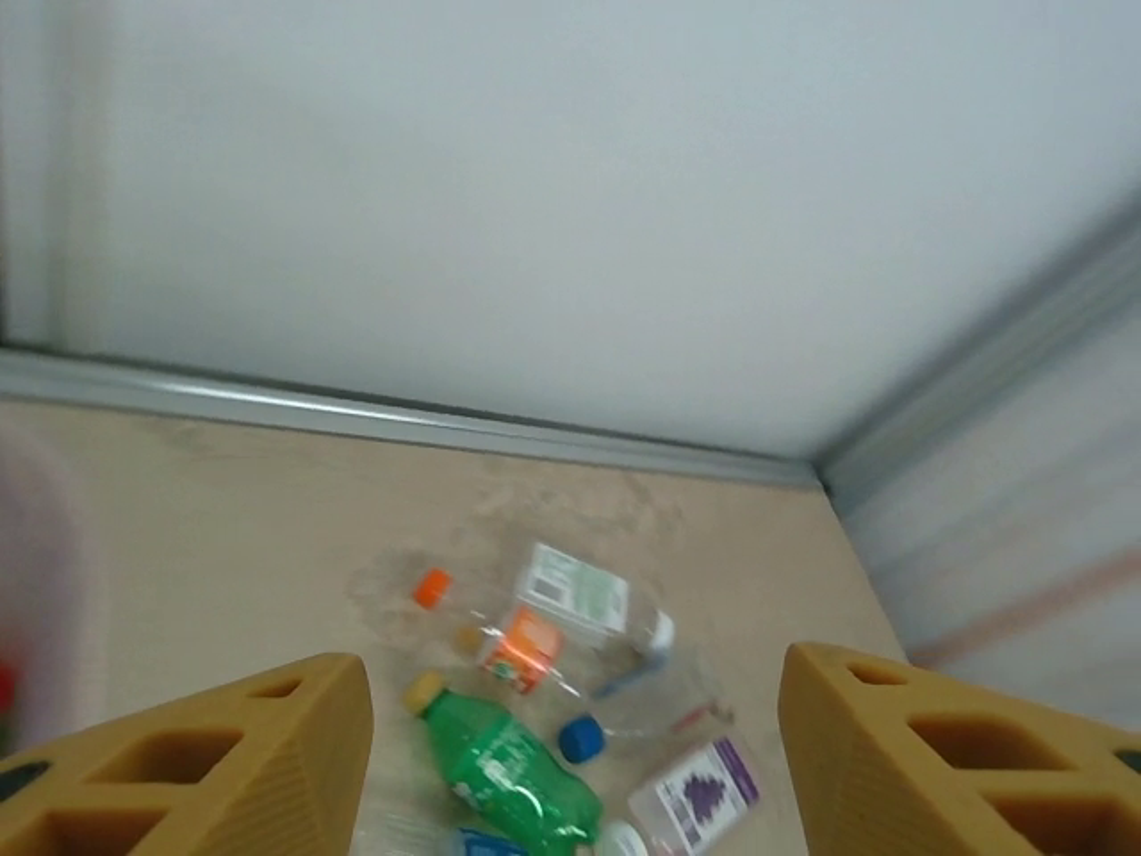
Trimming the image upward from its lower edge, which of the white cap at pixel (664, 632) or the green bottle at pixel (492, 762) is the last to be trimmed off?
Answer:
the white cap
In standard pixel coordinates, does the white cap at pixel (664, 632) have a larger x-coordinate than the green bottle at pixel (492, 762)?
Answer:
yes
If the gripper ignored the item closer to the image's top edge, which of the green bottle at pixel (492, 762) or the white cap at pixel (664, 632) would it pick?
Answer:
the green bottle
